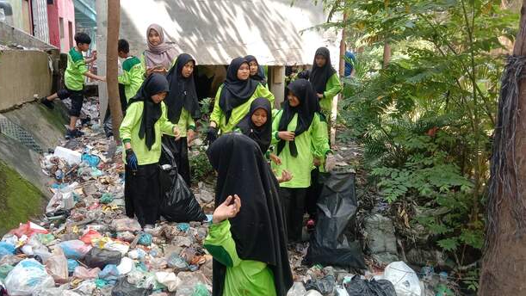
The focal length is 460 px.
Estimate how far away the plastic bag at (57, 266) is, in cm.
343.8
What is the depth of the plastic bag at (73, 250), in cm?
373.6
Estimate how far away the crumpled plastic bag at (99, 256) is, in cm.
368.2
